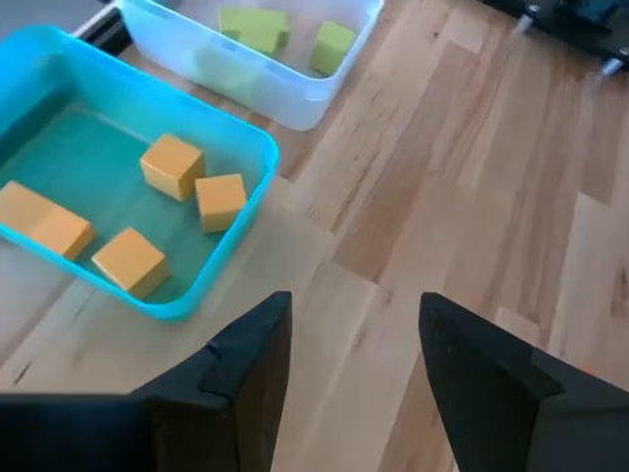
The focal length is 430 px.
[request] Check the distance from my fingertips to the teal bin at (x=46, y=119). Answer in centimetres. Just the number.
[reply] 31.3
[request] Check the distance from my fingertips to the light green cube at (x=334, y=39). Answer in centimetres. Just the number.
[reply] 32.0
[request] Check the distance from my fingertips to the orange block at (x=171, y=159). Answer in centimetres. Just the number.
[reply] 22.0
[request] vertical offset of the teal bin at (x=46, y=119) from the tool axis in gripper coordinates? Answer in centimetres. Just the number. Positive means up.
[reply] 3.3
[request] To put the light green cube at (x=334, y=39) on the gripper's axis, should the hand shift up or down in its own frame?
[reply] up
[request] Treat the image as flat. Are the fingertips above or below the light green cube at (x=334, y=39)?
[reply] below
